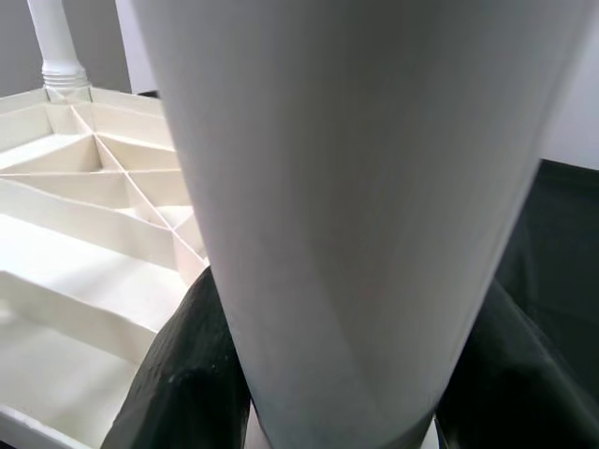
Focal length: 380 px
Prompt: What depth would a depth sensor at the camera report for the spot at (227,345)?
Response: Approx. 2.4 inches.

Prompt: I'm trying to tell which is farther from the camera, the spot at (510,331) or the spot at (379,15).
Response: The spot at (510,331).

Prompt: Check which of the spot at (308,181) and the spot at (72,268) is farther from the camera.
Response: The spot at (72,268).

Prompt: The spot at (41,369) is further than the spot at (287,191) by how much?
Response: Approx. 5.1 inches.

